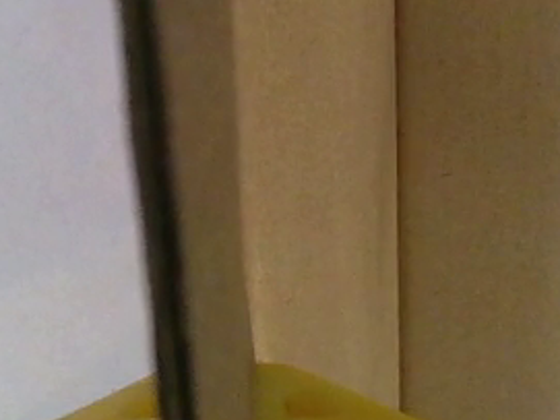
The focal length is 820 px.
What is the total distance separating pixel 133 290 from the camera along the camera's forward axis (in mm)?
303

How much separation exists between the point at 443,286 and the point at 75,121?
14.3 centimetres

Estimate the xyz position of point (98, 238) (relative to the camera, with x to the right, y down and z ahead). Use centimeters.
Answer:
(-6.8, 1.1, 30.3)

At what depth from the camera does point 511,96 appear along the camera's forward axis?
213mm

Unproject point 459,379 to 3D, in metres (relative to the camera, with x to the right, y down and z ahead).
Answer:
(0.051, 0.048, 0.245)

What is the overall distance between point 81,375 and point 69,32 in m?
0.137

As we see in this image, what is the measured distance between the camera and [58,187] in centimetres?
30.6

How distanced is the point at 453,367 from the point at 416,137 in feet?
0.223

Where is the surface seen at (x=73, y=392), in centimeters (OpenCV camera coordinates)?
(-8.4, 7.3, 33.5)

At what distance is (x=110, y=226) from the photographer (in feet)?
0.980

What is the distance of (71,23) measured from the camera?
280 mm

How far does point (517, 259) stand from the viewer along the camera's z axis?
22.6cm

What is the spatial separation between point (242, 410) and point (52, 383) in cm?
27.9

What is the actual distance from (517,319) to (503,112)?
5.7cm

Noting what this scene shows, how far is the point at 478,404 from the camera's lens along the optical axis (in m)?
0.245

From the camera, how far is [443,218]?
9.14 inches

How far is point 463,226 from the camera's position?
0.230 meters
